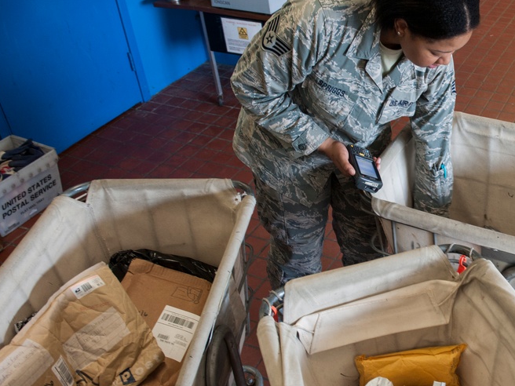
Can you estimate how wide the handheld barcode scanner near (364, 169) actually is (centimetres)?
6.6 cm

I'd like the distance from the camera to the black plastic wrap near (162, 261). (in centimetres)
233.0 cm

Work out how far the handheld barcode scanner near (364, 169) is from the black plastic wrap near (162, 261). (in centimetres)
64.3 cm

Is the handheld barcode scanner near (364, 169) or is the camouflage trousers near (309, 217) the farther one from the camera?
the camouflage trousers

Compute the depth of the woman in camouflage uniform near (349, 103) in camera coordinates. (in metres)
2.195 m

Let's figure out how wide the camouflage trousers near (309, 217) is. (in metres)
0.424 m

